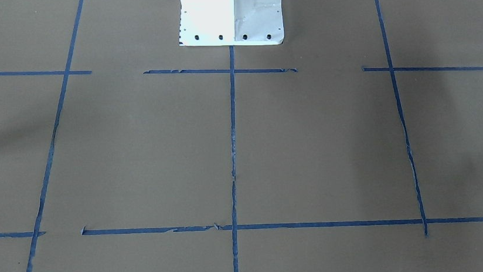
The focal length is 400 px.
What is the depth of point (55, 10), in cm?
105.2
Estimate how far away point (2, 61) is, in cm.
97.6
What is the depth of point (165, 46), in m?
1.016
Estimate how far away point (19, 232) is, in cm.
81.3
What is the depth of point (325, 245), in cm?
82.5
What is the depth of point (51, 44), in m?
1.006
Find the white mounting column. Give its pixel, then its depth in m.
(221, 4), 1.004 m
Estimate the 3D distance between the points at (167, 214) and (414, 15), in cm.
84.5
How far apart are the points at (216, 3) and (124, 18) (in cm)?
24.7
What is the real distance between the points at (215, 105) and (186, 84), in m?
0.092
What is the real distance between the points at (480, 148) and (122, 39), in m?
0.907
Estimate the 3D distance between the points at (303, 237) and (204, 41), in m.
0.556
